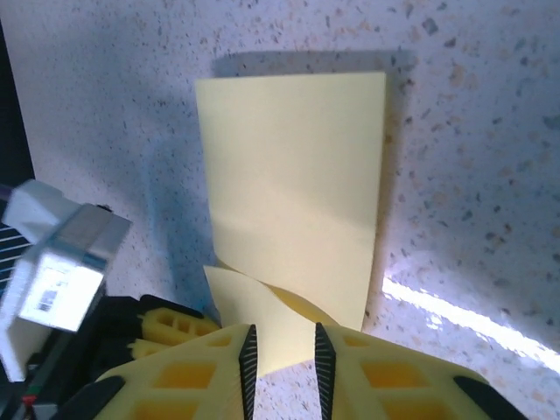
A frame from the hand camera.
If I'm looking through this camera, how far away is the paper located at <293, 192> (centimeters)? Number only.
14.2
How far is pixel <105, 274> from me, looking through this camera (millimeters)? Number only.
140
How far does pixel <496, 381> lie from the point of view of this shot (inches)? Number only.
4.0
